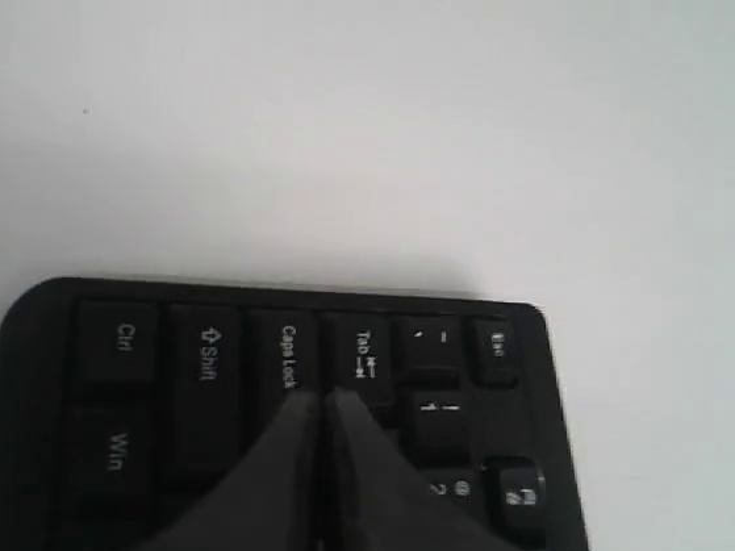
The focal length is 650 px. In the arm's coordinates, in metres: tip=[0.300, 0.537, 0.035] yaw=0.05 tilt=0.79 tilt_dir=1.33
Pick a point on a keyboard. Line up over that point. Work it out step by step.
Keyboard: at (132, 391)
Going straight down, the gripper lands at: (266, 492)
Gap right in the picture ~ -0.035 m
Gap up in the picture ~ 0.018 m
Picture right, in the arm's axes = (cos(yaw), sin(yaw)) = (cos(0.05), sin(0.05)) = (0.999, 0.050)
Picture up, in the arm's axes = (-sin(yaw), cos(yaw)) = (-0.050, 0.999)
Move = gap right * picture right + gap up * picture up = -0.035 * (0.999, 0.050) + 0.018 * (-0.050, 0.999) = (-0.036, 0.016) m
Target = tip + move = (0.300, 0.537) + (-0.036, 0.016) = (0.264, 0.553) m
Distance to move = sqrt((-0.036)**2 + 0.016**2) = 0.039 m
Lined up to begin with (within 0.02 m)? 0.039 >= 0.02, so no
